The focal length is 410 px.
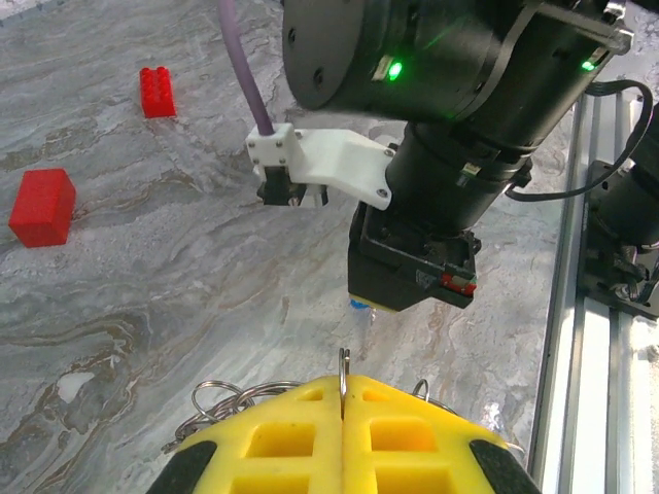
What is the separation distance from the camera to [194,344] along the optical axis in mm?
288

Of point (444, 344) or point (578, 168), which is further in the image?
point (578, 168)

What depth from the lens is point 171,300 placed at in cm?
30.7

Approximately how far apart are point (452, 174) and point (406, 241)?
40 mm

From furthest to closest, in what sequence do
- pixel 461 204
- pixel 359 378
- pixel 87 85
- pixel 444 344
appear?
pixel 87 85
pixel 444 344
pixel 461 204
pixel 359 378

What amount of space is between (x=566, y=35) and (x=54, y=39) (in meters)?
0.598

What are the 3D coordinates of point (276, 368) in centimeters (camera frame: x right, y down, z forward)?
(-4.1, 8.5, 28.4)

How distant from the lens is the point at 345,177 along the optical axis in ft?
0.667

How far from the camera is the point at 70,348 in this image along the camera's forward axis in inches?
10.88

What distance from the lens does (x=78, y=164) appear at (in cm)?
38.0

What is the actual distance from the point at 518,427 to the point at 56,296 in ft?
1.138

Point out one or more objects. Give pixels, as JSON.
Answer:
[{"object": "keyring", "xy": [345, 362]}]

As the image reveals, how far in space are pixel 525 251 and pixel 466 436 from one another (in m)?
0.351

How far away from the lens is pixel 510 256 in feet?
1.216

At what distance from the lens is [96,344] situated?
28.0 cm

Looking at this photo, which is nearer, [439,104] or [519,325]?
[439,104]

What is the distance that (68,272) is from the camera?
311mm

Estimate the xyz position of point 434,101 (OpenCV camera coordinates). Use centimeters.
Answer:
(3.4, -5.0, 13.7)
